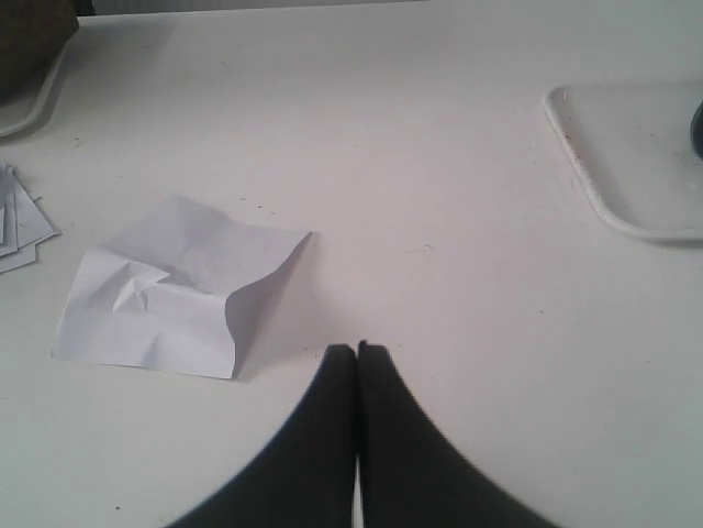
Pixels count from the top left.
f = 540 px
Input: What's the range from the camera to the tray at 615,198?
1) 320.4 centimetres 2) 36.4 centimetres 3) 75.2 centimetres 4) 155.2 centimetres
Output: 2
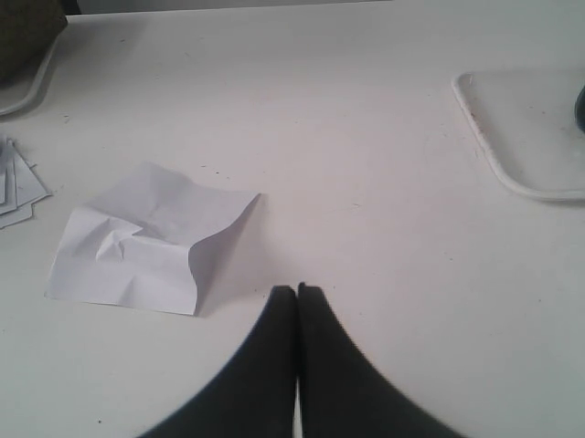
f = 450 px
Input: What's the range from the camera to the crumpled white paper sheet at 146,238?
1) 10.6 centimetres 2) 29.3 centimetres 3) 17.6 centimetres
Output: 2
